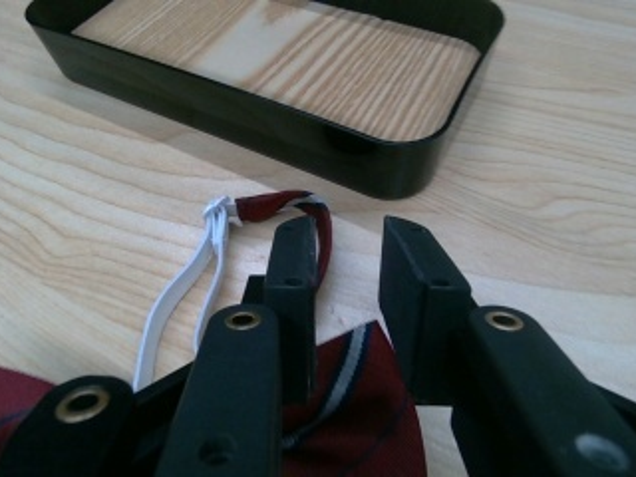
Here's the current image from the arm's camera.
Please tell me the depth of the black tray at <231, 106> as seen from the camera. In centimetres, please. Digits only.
16.2

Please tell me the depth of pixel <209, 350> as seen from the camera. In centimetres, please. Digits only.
6.5

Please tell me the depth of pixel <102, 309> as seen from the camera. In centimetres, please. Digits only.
14.4

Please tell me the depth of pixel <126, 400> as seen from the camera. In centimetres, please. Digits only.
5.9

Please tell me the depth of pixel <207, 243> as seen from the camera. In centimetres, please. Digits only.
15.2

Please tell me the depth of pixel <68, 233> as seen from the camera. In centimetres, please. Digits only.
16.2

